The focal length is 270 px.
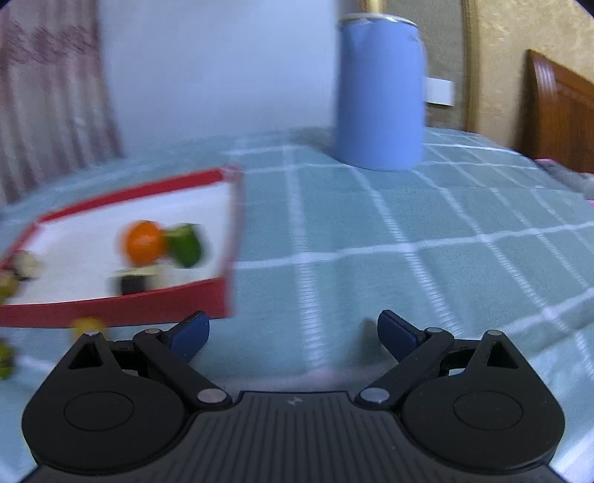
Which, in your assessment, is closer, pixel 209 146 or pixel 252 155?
pixel 252 155

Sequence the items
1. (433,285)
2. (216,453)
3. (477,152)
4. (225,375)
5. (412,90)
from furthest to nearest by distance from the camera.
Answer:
(477,152), (412,90), (433,285), (225,375), (216,453)

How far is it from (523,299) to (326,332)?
0.156 m

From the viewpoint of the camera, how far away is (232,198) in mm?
306

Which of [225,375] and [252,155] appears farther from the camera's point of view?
[252,155]

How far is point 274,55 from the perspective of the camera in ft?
2.811

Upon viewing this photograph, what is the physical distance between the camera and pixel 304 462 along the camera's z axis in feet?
0.124

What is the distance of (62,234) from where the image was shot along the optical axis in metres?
0.292

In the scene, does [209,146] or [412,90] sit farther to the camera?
[209,146]

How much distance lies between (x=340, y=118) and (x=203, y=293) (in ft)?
1.090

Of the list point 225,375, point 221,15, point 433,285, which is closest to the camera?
point 225,375

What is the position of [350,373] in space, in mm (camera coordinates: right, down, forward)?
(30, 68, 137)

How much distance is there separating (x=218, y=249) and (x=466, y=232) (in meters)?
0.232

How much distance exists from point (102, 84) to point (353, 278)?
152.6 centimetres

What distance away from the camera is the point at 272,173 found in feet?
1.232

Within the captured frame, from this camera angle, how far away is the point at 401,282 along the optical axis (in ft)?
0.622

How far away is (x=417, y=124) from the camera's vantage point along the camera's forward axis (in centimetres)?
34.5

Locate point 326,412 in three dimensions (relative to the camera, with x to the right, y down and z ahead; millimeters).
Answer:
(7, 35, 51)

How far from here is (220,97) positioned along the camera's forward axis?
0.984m

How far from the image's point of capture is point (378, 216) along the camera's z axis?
10.39 inches

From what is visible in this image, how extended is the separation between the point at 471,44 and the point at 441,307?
37.24 inches

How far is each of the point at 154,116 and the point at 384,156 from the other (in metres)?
1.152

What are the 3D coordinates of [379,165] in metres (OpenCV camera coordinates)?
(0.122, -0.116, 0.368)
